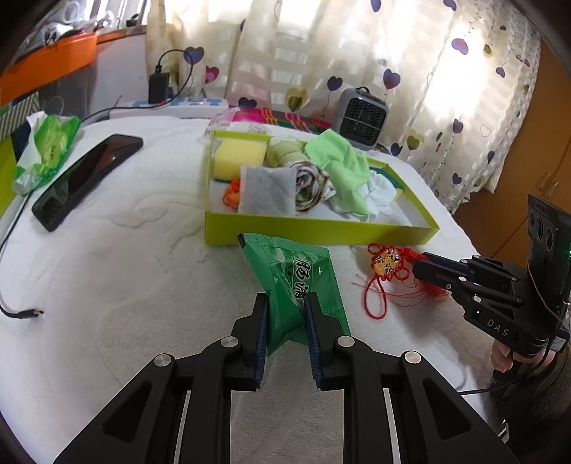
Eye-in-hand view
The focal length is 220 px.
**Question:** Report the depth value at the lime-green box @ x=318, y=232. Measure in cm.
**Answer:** 18

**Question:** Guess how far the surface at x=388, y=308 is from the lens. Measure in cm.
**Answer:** 18

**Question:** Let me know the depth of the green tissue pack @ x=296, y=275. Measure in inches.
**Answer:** 5

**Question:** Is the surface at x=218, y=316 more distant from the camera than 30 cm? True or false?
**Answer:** false

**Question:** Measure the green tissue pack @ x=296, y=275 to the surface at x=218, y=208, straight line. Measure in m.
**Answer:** 0.10

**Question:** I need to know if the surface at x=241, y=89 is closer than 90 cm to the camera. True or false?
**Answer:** true

